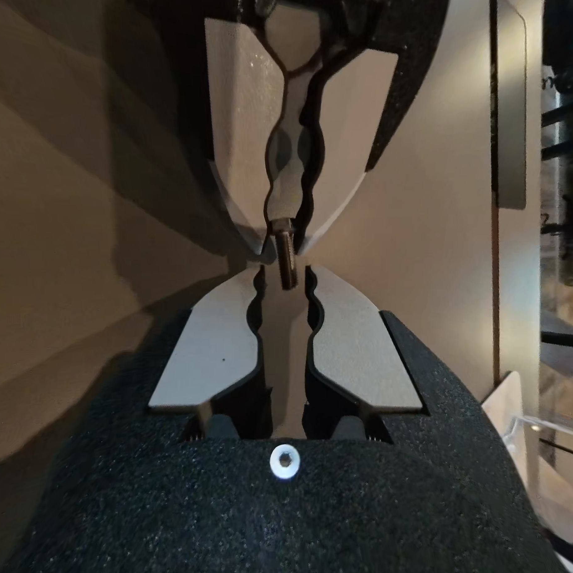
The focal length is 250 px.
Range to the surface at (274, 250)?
Around 6.3 in.

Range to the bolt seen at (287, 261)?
Around 5.1 in.

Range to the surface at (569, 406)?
Around 125.5 in.

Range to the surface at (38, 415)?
Around 4.1 in.

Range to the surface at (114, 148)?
Around 4.6 in.

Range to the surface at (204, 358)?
Around 2.9 in.

